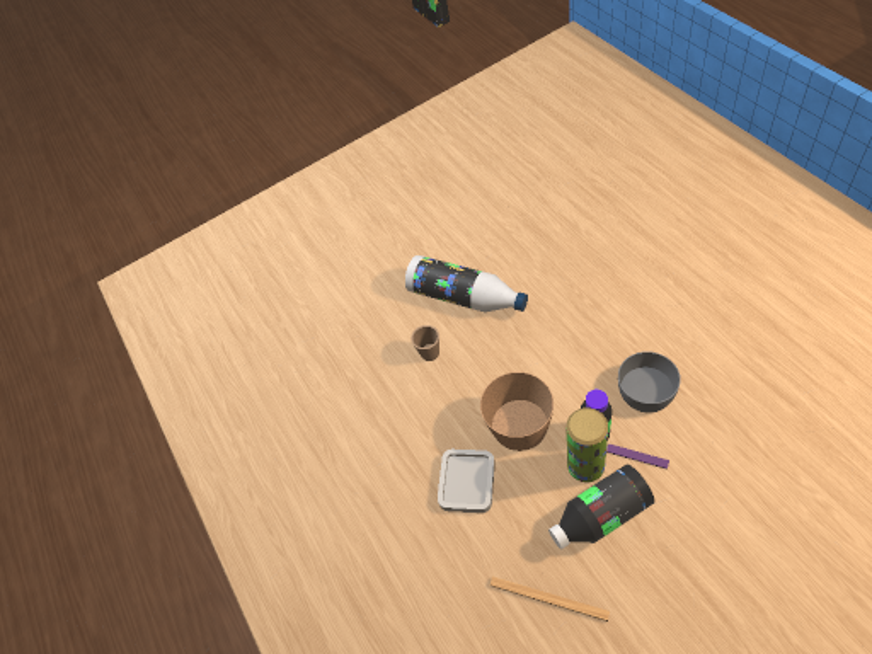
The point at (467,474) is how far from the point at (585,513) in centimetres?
18.9 centimeters
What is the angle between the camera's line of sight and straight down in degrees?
35°
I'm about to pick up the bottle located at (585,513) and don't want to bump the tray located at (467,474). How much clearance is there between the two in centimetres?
9.2 centimeters
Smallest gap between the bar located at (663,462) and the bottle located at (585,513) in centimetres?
3.1 centimeters
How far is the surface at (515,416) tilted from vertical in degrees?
90°
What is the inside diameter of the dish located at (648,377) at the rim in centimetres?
8.5 centimeters
